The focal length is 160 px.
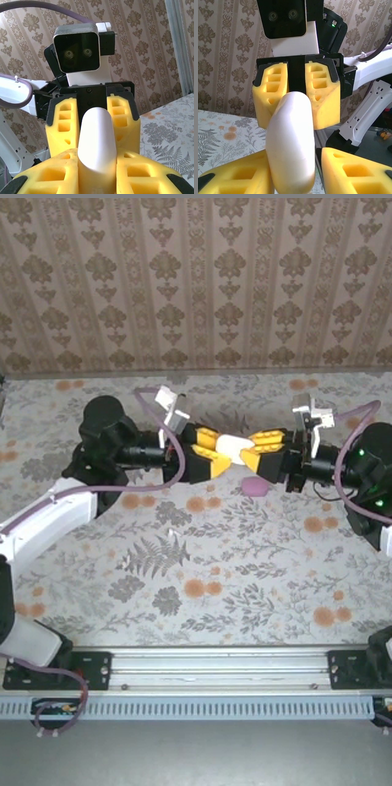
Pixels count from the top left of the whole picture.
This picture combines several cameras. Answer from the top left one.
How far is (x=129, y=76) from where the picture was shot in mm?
787

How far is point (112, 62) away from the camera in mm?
753

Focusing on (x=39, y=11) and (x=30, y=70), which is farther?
(x=30, y=70)

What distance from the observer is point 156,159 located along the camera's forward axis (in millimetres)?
507

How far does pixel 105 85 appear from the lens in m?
0.177

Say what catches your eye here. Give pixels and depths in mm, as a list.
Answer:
- charging case (97, 133): 85 mm

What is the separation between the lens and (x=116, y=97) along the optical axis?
151 mm

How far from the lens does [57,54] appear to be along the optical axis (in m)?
0.151

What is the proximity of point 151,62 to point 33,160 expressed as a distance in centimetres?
66.7

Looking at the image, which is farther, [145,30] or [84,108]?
[145,30]

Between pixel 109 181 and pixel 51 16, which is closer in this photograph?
pixel 109 181

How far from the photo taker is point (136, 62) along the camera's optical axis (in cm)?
77.1

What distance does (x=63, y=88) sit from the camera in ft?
0.583

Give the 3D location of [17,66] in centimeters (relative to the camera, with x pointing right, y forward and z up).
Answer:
(-35.2, 68.7, 13.3)

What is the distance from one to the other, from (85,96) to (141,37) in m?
0.667

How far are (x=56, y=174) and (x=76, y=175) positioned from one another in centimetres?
1.0

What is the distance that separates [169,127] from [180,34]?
445mm

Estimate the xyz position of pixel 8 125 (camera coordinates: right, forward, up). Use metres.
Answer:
(-0.240, 0.421, -0.078)
